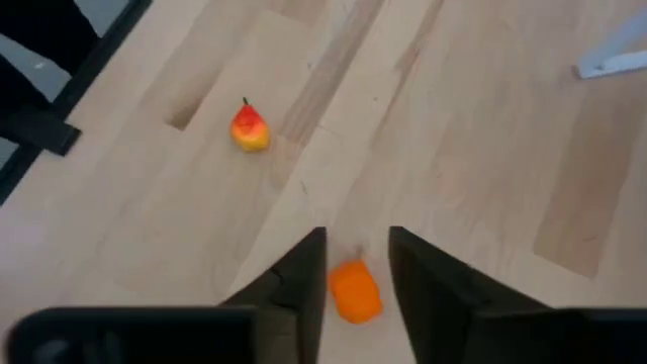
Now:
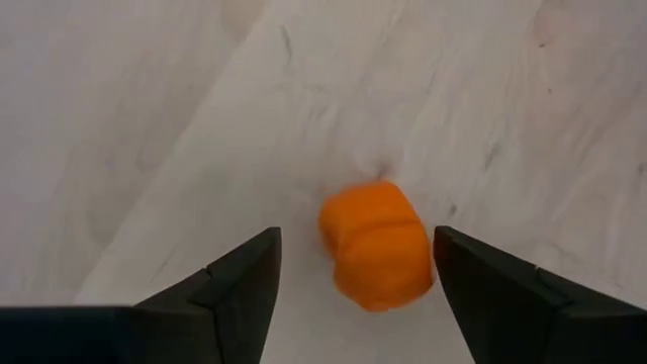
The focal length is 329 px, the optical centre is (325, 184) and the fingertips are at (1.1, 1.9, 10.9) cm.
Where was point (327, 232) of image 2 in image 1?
[331, 287]
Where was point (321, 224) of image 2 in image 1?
[330, 283]
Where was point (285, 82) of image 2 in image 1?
[306, 208]
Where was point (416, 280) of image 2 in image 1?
[374, 309]
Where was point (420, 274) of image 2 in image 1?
[375, 306]
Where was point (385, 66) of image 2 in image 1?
[356, 195]
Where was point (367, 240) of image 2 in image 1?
[350, 290]
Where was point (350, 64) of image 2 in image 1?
[338, 196]
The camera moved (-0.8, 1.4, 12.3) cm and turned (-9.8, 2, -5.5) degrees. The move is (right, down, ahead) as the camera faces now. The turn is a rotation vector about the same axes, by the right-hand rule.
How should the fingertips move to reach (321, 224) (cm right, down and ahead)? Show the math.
Match in image 1: (330, 283)
Lens distortion: small
Without the rotation = (330, 283) rotated by (9.8, -2, 5.5) degrees = (312, 224)
Parallax in x = 312 - 321 = -9 px, too small to triangulate
Depth ≈ 11.1 cm
Right of the camera = (x - centre x) × depth / focal length = (321 - 325) × 11.1 / 329 = -0.1 cm
Down from the camera = (y - centre y) × depth / focal length = (224 - 184) × 11.1 / 329 = 1.3 cm
From the fingertips = (right, down, depth) - fingertips = (-0.1, 1.3, 11.1) - (1.1, 1.9, 10.9) = (-1.2, -0.6, 0.2) cm
If I closed now, would that point be between the fingertips? yes
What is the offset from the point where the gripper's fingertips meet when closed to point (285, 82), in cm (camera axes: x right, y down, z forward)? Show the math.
Match in image 1: (306, 208)
Lens distortion: small
Without the rotation = (306, 208) rotated by (9.8, -2, 5.5) degrees = (295, 149)
Parallax in y = 149 - 82 = 67 px
Pixels from centre = 149 - 184 = -35 px
Depth = (focal length × move down - pixels from centre × move ahead) / parallax = (329 × 1.4 - (-35) × 12.3) / 67 = (460.6 - (-430.5)) / 67 = 891.1 / 67 = 13.3 cm
Right of the camera = (x - centre x) × depth / focal length = (285 - 325) × 13.3 / 329 = -1.6 cm
Down from the camera = (y - centre y) × depth / focal length = (82 - 184) × 13.3 / 329 = -4.1 cm
From the fingertips = (right, down, depth) - fingertips = (-1.6, -4.1, 13.3) - (1.1, 1.9, 10.9) = (-2.7, -6.0, 2.4) cm
If I closed now, would that point be between the fingertips? no
